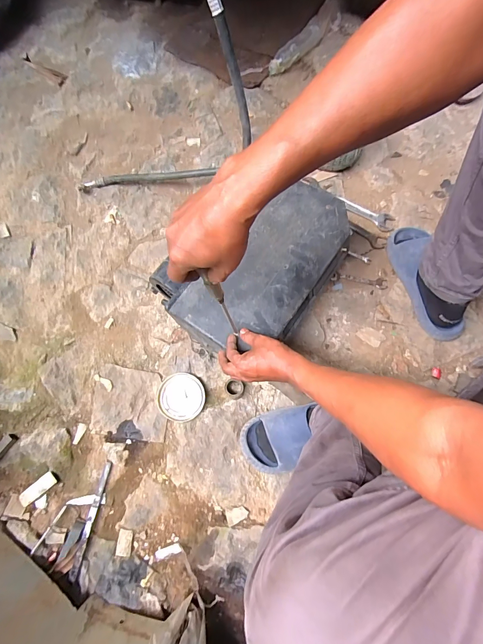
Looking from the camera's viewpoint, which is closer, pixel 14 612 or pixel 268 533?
pixel 268 533

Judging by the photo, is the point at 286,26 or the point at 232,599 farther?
the point at 286,26

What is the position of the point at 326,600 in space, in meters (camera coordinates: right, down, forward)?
(0.059, 0.192, 0.215)

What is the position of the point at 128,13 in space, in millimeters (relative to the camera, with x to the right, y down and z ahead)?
(-403, -1097, 1111)

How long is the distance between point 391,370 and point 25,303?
35.65 inches

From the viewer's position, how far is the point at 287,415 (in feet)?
2.063

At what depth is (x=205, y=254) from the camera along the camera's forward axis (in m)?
0.309

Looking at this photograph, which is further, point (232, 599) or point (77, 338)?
point (77, 338)

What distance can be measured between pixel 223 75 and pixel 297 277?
0.834 metres

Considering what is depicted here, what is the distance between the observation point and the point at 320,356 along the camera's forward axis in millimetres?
725

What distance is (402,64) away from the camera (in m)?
0.219

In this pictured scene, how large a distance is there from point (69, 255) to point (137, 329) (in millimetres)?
287

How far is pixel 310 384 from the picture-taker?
16.59 inches

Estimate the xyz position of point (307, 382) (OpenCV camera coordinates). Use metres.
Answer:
(0.090, 0.082, 0.427)

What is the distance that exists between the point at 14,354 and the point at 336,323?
30.95 inches

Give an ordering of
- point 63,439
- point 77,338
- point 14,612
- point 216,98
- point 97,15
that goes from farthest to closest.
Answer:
point 97,15 → point 216,98 → point 77,338 → point 63,439 → point 14,612

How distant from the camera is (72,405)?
0.716 m

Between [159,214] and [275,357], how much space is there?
58.9cm

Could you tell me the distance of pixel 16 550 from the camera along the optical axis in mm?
621

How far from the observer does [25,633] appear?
507mm

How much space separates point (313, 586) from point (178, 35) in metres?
1.397

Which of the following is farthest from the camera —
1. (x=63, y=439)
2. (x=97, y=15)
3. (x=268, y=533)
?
(x=97, y=15)

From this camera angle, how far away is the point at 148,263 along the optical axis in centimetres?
82.0
